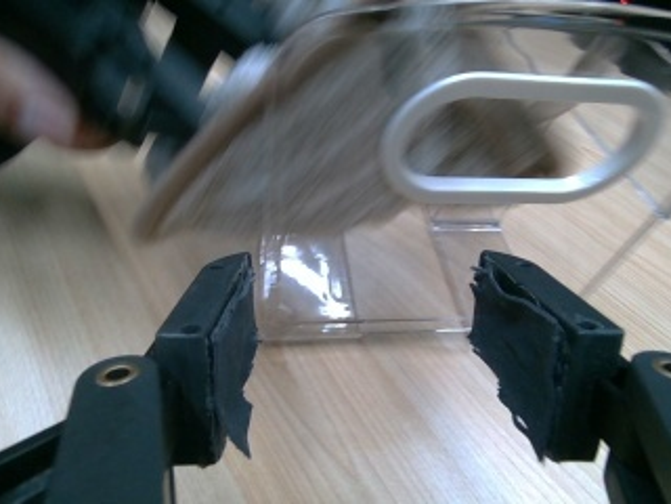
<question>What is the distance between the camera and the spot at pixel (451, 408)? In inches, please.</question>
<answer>7.8 inches</answer>
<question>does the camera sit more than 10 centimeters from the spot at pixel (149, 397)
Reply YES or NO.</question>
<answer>NO</answer>
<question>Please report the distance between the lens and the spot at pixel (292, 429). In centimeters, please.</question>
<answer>18.4 centimeters</answer>
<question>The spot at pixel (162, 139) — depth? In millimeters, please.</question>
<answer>138 millimeters</answer>
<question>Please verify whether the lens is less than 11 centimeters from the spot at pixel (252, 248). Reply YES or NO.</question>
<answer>NO</answer>
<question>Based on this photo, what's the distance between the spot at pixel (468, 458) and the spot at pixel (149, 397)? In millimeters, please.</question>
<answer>162 millimeters</answer>
